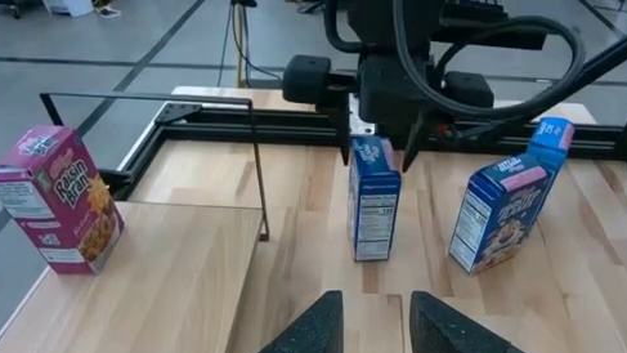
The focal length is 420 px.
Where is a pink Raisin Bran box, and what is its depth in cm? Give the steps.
Position in the image: (57, 200)
Opposite edges: (18, 140), (107, 256)
Size in pixels = √((107 − 18)² + (256 − 140)²) = 146 px
Actual size ≈ 12.9 cm
Depth = focal length × actual size ÷ size in pixels = 420 × 12.9 ÷ 146 = 37.1 cm
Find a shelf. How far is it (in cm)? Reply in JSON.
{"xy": [169, 290], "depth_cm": 39.5}
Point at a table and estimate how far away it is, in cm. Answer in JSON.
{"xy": [372, 322], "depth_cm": 42.5}
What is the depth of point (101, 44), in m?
3.04
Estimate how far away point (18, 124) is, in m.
2.26
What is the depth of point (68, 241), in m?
0.37
